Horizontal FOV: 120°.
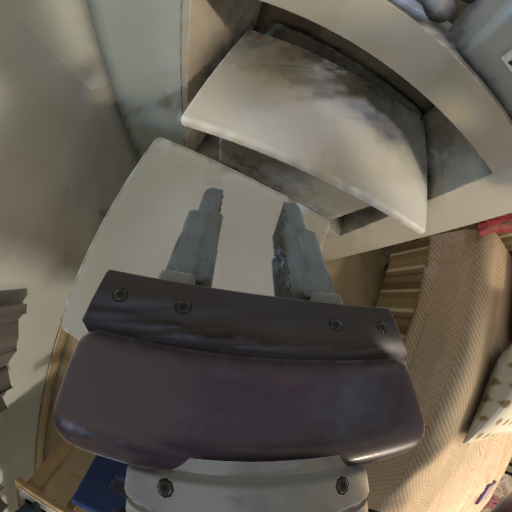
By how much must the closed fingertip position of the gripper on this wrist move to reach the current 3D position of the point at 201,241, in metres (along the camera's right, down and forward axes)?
(-0.018, 0.020, -0.054)

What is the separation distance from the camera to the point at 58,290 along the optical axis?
0.59 m

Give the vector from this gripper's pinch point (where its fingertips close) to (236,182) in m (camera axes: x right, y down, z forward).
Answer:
(-0.028, -0.097, 0.244)

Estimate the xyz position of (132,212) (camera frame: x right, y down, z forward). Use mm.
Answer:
(-197, -69, 352)

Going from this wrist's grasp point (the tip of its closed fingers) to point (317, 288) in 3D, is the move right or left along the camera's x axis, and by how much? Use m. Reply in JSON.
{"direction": "right", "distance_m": 0.028}

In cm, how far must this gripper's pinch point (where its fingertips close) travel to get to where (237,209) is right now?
24.5

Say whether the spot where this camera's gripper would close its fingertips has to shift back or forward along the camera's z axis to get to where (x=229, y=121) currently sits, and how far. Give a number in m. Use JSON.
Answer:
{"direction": "forward", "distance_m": 0.150}

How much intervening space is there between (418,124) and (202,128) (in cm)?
46.3

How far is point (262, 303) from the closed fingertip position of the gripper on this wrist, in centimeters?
9.2

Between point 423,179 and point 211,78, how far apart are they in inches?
16.37

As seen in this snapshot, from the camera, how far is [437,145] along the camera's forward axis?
387 mm

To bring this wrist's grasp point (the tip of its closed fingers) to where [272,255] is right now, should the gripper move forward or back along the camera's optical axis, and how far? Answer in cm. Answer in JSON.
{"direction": "forward", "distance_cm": 24.1}

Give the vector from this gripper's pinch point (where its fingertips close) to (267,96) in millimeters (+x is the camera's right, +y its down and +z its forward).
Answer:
(22, -219, 170)

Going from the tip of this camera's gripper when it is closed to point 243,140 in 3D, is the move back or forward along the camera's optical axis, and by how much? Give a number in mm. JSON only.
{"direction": "forward", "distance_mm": 154}

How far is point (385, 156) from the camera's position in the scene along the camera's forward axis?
35.7 cm

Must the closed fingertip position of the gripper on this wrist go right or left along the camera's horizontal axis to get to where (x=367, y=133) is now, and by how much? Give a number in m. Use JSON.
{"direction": "right", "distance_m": 0.197}

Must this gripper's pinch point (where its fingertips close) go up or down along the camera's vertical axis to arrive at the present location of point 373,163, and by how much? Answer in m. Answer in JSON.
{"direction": "up", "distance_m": 0.125}

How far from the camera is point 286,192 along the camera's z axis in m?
0.67

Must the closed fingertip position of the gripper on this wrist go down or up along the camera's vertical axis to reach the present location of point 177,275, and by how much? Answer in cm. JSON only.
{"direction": "down", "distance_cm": 3.2}

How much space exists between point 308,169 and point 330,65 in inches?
10.77
